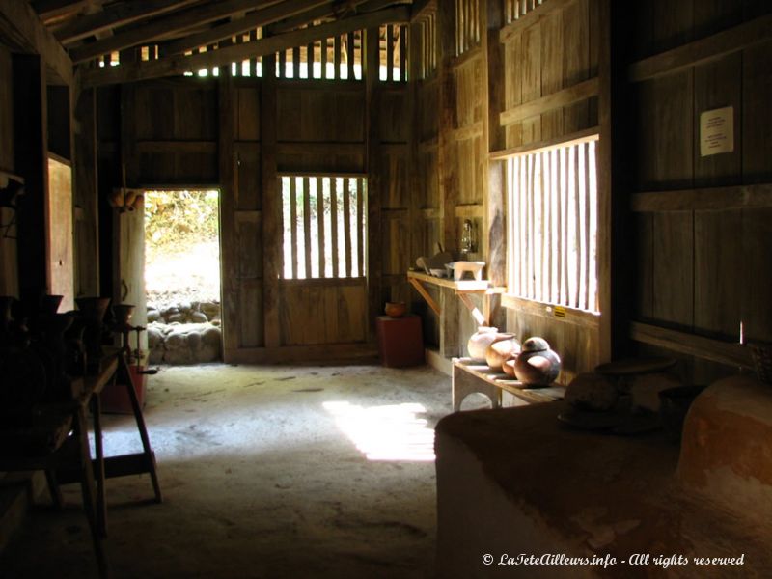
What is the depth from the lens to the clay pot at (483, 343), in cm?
668.8
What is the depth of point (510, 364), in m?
6.19
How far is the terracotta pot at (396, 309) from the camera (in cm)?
949.2
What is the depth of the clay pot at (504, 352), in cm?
638.7
